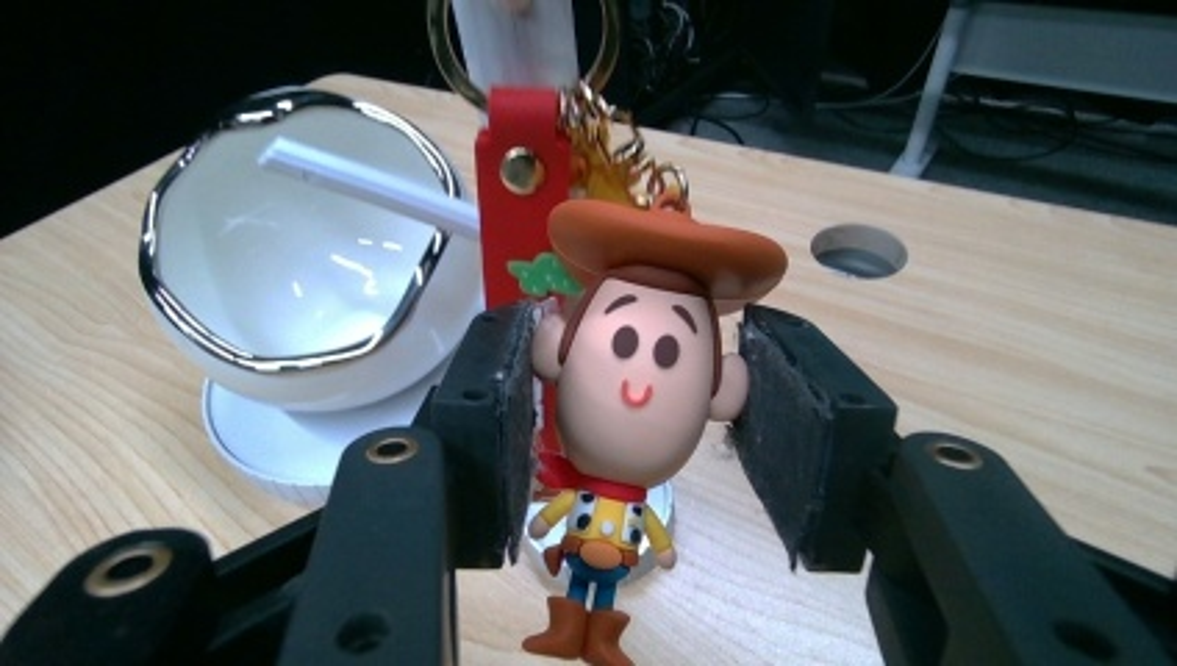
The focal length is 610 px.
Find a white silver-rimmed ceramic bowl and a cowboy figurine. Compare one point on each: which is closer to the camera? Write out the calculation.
White silver-rimmed ceramic bowl: pixel (317, 292), depth: about 29.1 cm
Cowboy figurine: pixel (673, 270), depth: about 8.3 cm
Depths: 8.3 < 29.1
Closer to the camera: cowboy figurine
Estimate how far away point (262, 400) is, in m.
0.24
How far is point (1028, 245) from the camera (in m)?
0.32
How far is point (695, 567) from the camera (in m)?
0.22
